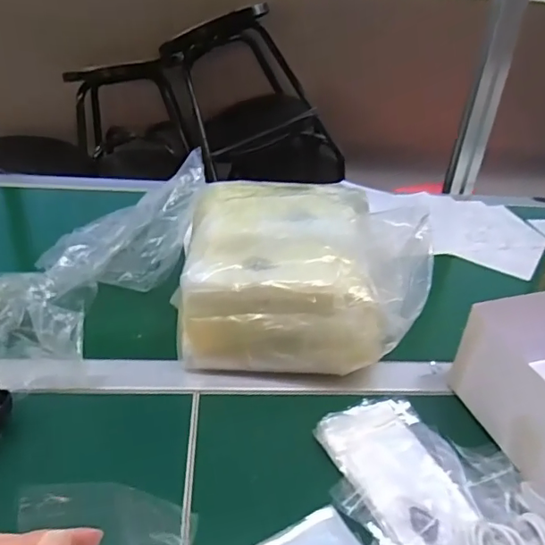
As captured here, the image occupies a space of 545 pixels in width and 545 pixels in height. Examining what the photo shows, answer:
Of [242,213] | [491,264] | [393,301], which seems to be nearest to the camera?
[393,301]

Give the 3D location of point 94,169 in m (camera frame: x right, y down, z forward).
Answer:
(-0.528, -0.306, 1.546)

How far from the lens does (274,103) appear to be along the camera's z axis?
158.4 centimetres

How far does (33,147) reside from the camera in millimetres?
1462

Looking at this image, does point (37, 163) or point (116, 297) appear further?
point (37, 163)

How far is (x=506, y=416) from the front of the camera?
435 millimetres

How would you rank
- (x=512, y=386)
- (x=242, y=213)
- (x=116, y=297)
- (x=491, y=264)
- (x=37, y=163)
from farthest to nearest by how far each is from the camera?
(x=37, y=163), (x=491, y=264), (x=116, y=297), (x=242, y=213), (x=512, y=386)

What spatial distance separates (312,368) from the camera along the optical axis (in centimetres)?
49.8

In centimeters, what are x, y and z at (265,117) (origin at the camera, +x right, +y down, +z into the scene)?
(-2.1, -47.8, 160.8)

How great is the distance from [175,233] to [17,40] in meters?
1.68

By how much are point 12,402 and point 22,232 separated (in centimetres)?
174.8

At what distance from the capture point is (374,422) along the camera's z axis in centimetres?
45.0

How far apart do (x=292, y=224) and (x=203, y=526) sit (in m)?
0.31

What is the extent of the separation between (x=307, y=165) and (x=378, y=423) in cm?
125.7

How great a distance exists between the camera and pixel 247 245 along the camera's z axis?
1.636ft

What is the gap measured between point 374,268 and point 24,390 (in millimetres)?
330

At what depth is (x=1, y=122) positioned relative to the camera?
1.92 m

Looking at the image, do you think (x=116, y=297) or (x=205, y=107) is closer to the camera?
(x=116, y=297)

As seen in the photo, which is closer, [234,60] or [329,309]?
[329,309]

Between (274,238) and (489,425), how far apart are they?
0.836 feet

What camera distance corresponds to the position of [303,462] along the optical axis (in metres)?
0.55

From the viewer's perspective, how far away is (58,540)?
18.3 cm

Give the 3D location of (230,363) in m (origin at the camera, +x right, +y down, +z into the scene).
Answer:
(-0.041, 0.087, 0.499)
